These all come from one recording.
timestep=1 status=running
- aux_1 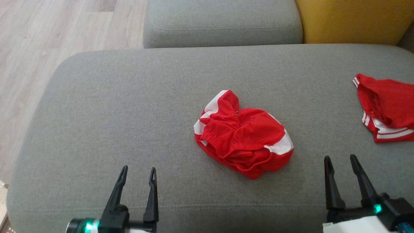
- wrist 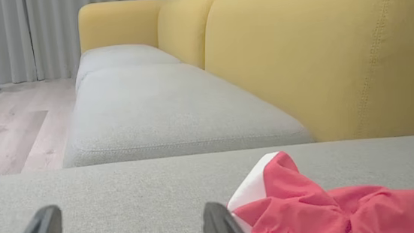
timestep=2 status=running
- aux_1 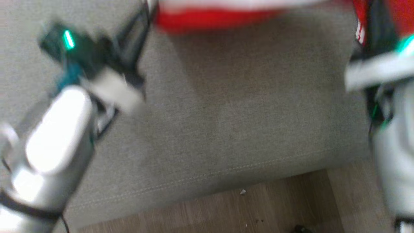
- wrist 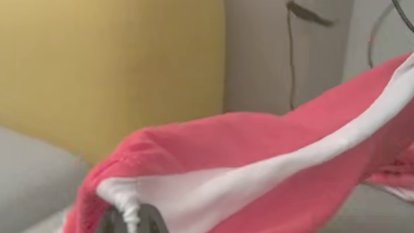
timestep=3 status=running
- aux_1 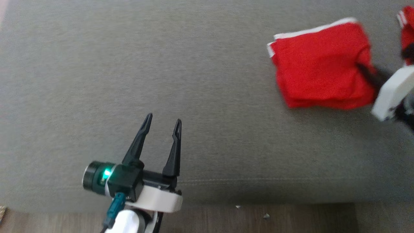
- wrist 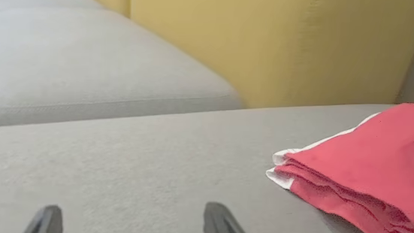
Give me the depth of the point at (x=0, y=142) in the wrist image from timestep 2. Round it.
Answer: 0.7 m
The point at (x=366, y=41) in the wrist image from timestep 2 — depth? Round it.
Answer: 0.9 m
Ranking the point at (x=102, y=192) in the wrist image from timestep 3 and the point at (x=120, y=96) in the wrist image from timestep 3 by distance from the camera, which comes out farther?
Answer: The point at (x=120, y=96) in the wrist image from timestep 3
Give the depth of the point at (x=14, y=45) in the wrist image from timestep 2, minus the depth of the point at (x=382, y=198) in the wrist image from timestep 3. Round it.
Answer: 0.5 m
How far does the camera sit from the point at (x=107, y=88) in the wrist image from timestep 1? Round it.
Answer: 1.2 m
